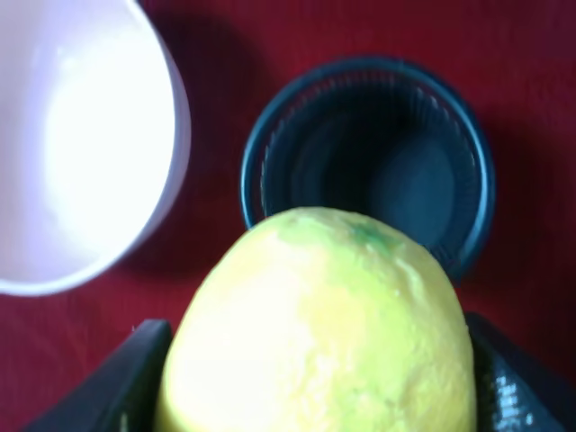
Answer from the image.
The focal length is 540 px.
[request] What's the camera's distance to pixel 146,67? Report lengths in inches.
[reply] 11.2 in.
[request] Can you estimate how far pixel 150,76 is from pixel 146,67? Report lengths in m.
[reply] 0.004 m.
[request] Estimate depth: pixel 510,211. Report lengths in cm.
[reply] 25.7 cm.
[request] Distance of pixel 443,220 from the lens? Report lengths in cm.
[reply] 24.5 cm.
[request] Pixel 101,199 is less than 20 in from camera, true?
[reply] Yes.
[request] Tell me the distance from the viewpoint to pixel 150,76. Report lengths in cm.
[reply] 28.5 cm.
